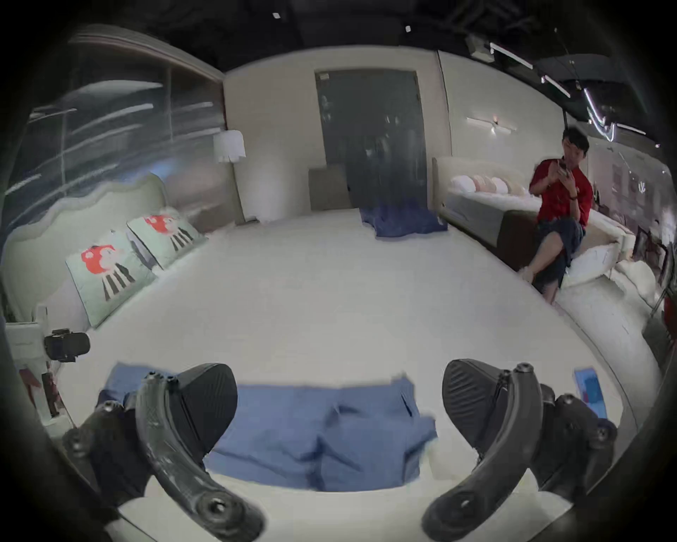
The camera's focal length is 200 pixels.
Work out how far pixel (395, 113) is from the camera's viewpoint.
About 212.9 cm.
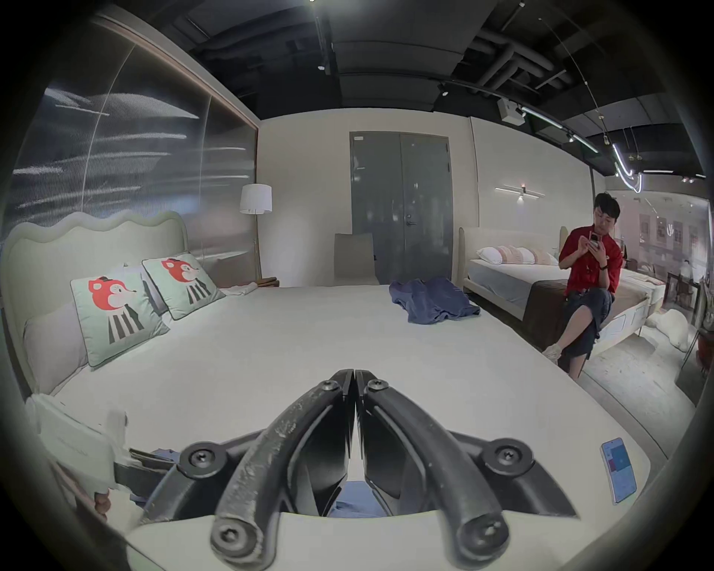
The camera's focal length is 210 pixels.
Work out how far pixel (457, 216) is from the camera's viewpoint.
About 271.7 cm.
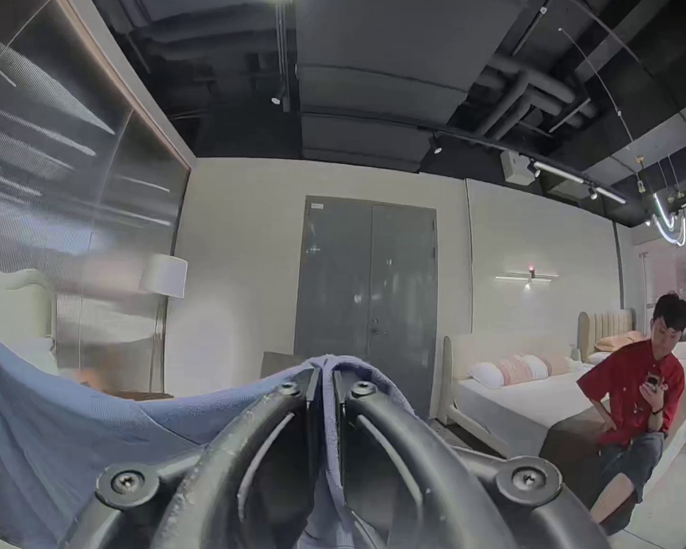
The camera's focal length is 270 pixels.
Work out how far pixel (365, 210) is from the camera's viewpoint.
About 278.9 cm.
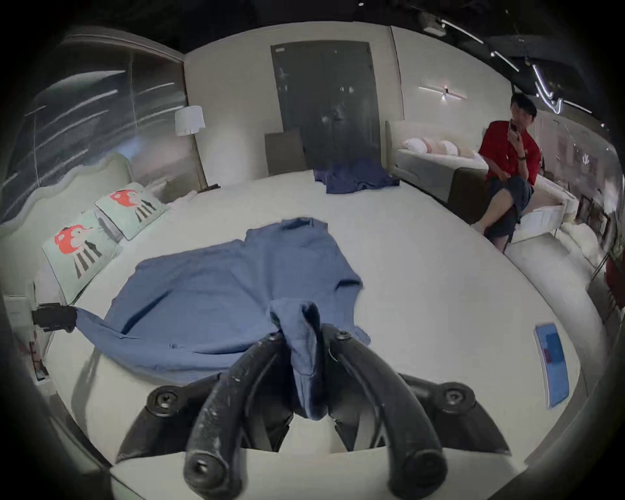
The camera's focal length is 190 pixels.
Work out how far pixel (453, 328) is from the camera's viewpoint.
About 19.5 cm.
